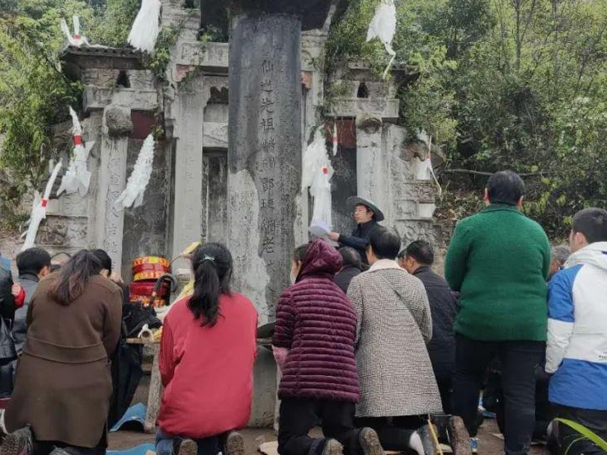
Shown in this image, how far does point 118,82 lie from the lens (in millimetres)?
10759

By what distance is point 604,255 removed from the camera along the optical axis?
4286mm

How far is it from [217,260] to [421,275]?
1939 mm

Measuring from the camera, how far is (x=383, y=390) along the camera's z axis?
14.3ft

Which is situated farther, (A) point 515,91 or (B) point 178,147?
(A) point 515,91

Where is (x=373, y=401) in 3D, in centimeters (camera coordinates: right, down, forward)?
(45, 112, 434)

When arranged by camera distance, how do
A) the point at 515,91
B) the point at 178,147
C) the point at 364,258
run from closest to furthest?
the point at 364,258, the point at 178,147, the point at 515,91

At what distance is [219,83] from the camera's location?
1086 centimetres

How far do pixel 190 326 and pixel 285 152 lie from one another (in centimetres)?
213

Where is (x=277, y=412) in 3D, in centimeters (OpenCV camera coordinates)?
(-20, 142, 513)

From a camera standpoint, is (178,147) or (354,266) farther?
(178,147)

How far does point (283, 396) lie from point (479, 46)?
1309cm

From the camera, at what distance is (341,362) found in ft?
13.7

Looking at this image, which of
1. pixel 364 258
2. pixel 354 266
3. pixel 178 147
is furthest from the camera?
pixel 178 147

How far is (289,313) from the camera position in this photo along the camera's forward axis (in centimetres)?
425

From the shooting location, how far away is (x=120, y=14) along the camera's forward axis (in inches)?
515

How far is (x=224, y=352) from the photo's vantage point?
403 centimetres

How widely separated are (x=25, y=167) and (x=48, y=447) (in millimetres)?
9193

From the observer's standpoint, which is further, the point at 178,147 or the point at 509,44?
the point at 509,44

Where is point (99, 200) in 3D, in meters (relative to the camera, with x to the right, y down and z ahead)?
(-3.34, -0.44, 10.56)

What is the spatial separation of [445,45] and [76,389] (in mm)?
14521

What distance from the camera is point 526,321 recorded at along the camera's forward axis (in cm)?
419

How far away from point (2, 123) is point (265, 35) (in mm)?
7969
